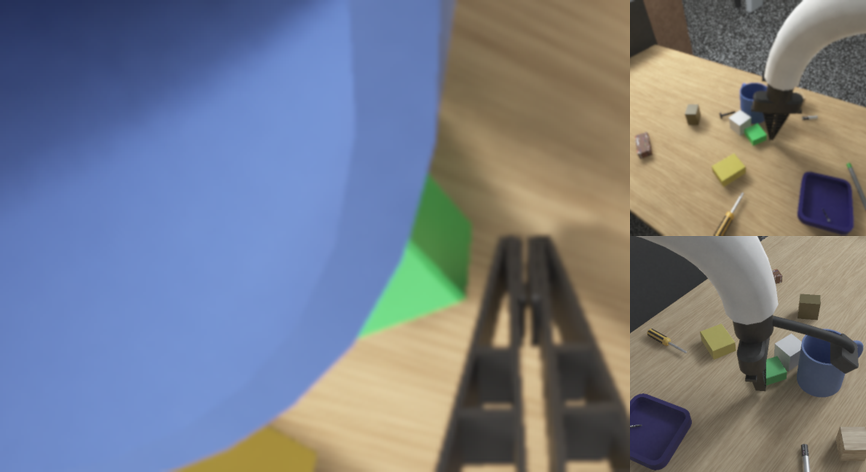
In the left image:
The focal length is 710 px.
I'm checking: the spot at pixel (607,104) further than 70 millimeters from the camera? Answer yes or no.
yes
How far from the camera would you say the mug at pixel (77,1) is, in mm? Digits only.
100
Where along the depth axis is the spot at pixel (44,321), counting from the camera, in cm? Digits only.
7
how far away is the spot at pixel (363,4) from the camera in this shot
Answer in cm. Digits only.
2
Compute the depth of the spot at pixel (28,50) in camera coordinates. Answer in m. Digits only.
0.09
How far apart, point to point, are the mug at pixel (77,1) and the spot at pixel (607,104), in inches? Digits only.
3
